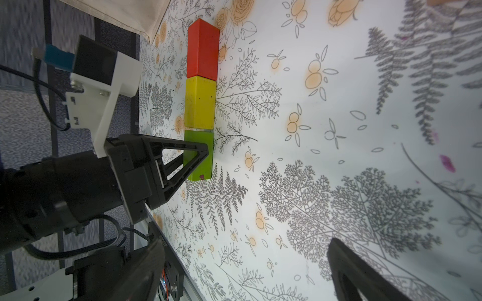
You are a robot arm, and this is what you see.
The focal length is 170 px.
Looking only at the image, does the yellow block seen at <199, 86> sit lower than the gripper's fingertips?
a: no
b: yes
a
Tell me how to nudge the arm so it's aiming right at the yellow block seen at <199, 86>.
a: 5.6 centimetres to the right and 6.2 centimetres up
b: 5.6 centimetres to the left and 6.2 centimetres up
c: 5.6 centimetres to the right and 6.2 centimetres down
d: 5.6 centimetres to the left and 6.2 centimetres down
b
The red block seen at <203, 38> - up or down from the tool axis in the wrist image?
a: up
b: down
a
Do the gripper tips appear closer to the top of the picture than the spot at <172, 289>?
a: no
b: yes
b
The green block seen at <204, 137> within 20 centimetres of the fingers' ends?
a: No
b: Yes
b
